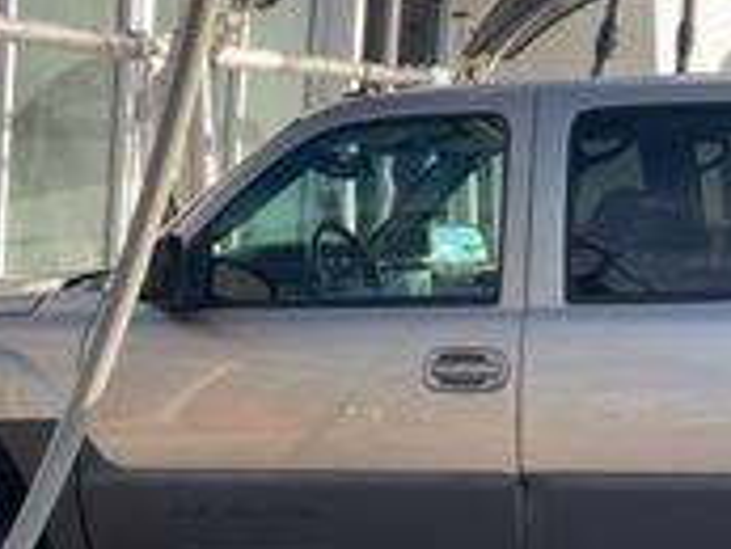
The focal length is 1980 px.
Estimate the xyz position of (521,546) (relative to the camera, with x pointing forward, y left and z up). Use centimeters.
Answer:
(527, -41, -73)

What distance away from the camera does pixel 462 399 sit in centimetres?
531

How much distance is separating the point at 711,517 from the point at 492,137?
1.24 metres

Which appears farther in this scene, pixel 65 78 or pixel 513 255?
pixel 65 78

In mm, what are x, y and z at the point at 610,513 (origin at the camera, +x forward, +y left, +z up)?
(5170, -638, -626)

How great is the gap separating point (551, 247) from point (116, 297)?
114 centimetres

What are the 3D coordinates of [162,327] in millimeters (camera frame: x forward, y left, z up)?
(5682, 554, -149)

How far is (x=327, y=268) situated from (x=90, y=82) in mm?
7823

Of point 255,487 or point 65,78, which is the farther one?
point 65,78

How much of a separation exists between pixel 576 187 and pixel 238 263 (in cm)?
98

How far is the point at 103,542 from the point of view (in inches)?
225

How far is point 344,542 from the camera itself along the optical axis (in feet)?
17.9

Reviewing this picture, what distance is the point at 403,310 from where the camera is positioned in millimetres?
5434

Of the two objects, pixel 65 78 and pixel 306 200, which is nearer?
pixel 306 200

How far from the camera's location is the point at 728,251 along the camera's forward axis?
5198 mm

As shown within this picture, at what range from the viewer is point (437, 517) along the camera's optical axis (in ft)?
17.5

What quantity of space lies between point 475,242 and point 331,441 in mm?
667

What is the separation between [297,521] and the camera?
550cm

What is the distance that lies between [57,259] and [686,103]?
328 inches

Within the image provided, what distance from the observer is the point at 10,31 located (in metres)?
9.33

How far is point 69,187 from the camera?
13194 millimetres
